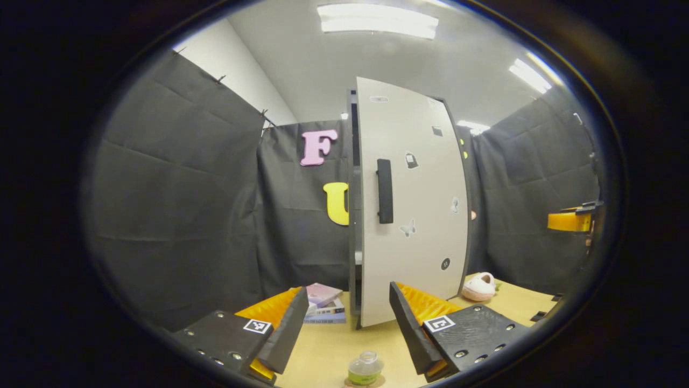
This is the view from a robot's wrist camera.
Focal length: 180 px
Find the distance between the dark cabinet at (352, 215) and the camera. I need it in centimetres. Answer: 44.9cm
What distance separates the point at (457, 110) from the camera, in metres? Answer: 2.197m
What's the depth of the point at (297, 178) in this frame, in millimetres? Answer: 1137mm
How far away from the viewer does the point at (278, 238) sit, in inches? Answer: 39.8in
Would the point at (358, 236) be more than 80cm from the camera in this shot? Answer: No
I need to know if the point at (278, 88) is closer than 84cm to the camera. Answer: No
